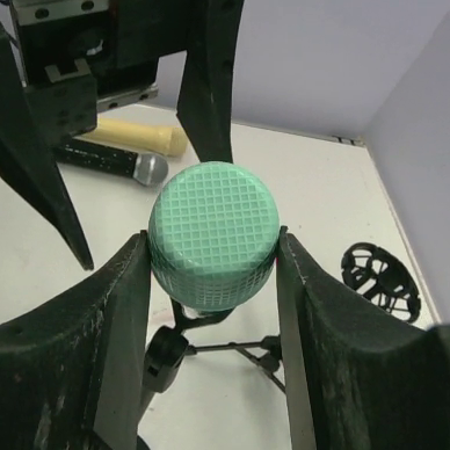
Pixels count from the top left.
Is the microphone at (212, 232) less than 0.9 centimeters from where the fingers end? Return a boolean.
false
